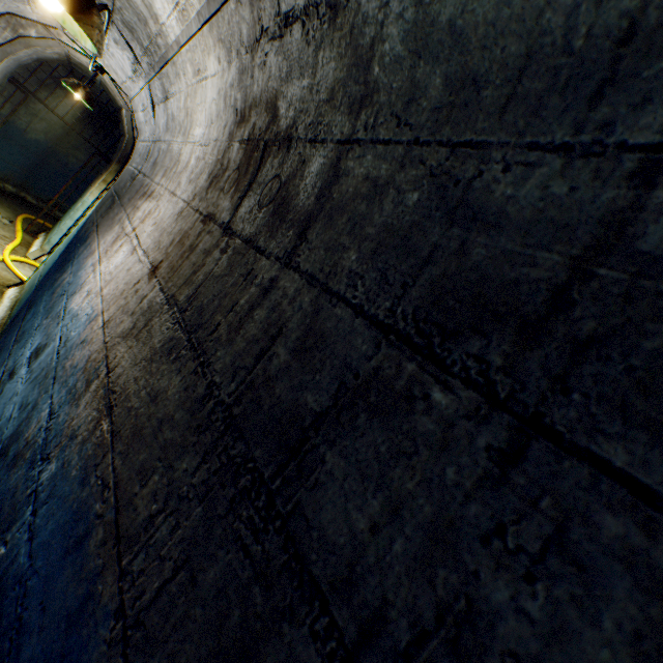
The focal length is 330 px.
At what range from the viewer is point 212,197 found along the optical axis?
1.42 meters

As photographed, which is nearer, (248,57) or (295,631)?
(295,631)

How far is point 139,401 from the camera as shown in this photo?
3.08 ft

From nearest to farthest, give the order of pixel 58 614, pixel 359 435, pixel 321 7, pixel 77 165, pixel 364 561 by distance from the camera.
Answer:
pixel 364 561, pixel 359 435, pixel 58 614, pixel 321 7, pixel 77 165

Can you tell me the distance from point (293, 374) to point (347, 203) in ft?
1.30

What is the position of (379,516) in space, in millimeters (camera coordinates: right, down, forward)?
(61, 233, 418)

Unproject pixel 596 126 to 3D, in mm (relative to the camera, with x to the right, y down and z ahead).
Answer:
(319, -247, 399)

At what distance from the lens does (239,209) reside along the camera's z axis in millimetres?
1161

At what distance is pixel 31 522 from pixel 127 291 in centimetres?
95

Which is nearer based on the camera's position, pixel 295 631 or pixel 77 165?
pixel 295 631

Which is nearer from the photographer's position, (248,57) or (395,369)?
(395,369)

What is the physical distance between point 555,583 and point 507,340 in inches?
9.6

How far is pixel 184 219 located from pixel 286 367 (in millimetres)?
1258

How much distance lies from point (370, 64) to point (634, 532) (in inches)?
35.6

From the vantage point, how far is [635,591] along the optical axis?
0.27 metres

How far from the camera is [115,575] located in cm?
64

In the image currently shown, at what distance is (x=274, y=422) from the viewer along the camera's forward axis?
605 millimetres

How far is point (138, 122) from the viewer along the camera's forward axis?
423 centimetres

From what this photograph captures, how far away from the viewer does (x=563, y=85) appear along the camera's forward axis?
0.44 meters

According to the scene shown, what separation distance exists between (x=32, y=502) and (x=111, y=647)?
27.1 inches

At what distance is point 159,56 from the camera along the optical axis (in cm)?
242

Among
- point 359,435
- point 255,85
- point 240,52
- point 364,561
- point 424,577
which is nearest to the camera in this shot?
point 424,577

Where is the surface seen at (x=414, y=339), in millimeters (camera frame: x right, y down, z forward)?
(126, 12, 500)
